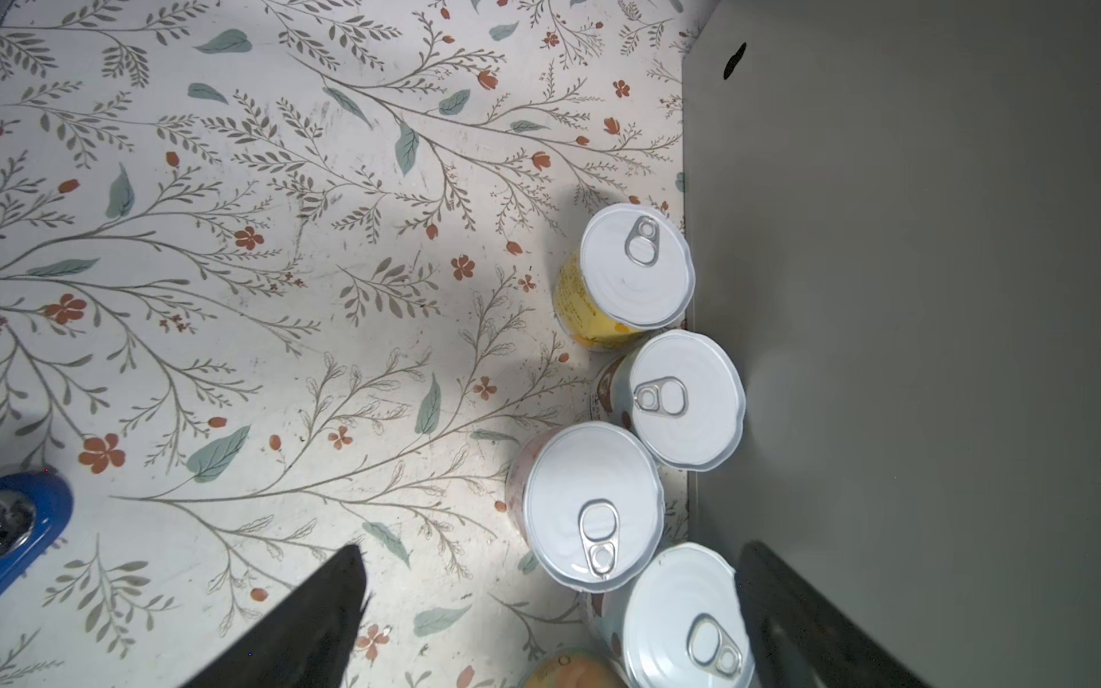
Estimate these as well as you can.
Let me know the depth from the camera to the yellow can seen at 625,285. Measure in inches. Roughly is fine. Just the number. 9
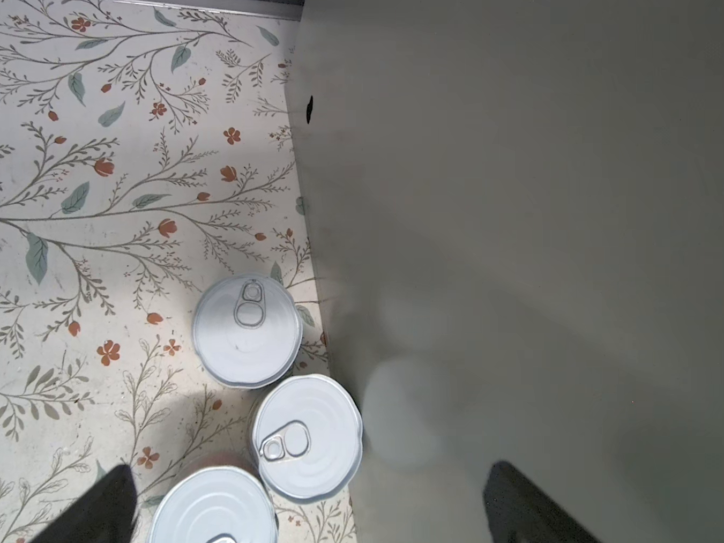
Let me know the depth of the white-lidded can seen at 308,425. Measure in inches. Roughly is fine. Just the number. 9
